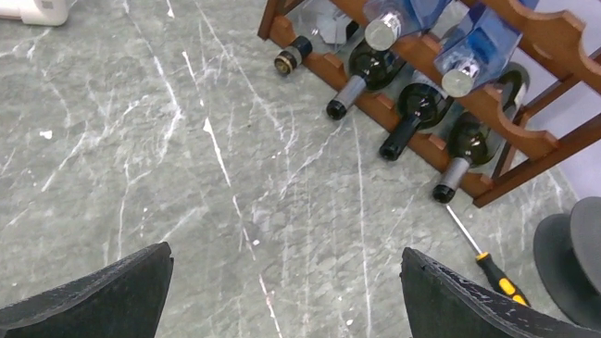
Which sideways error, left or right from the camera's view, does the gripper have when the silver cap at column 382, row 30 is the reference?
left

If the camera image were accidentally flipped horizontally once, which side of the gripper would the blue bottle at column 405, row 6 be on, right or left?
left

